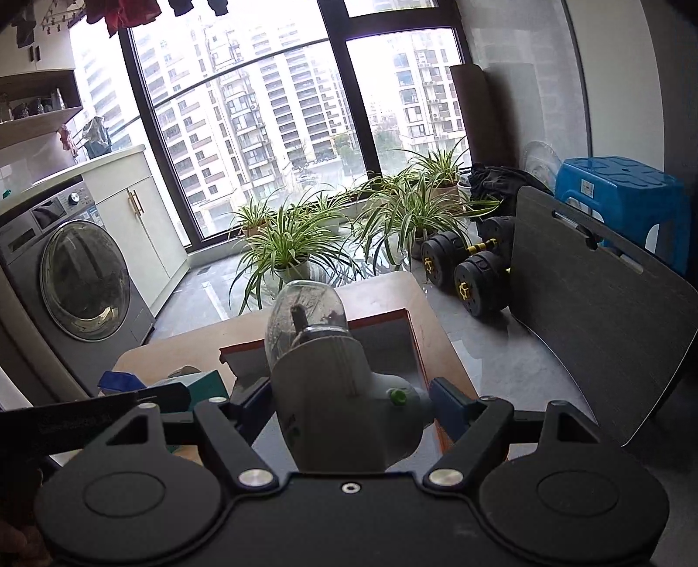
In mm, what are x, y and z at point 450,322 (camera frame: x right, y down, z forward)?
(294, 51, 932)

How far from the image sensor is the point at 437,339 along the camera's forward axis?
1.147 feet

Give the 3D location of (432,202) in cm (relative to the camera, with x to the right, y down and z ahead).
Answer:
(31.4, -39.4, 117.9)

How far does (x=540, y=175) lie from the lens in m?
1.177

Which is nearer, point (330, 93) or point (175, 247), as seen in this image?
point (330, 93)

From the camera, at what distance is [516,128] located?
4.062 ft

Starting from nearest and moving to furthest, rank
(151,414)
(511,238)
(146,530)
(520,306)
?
(146,530)
(151,414)
(520,306)
(511,238)

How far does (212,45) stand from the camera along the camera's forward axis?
4.173 ft

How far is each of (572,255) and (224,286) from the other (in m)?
1.501

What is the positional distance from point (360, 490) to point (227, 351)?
1.119 feet

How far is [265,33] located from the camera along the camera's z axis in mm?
1277

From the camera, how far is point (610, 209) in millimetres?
448

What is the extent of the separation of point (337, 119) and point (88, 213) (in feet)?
4.418

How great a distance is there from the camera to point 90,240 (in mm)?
976

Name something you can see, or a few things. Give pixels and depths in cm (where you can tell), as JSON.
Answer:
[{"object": "washing machine", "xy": [83, 279], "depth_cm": 94.2}, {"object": "clear bottle", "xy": [336, 375]}, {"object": "dark board", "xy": [589, 305], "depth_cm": 52.9}]

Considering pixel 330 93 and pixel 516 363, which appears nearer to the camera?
pixel 516 363

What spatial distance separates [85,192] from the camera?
97.6cm

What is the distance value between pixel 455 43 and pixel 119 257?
2.050 m
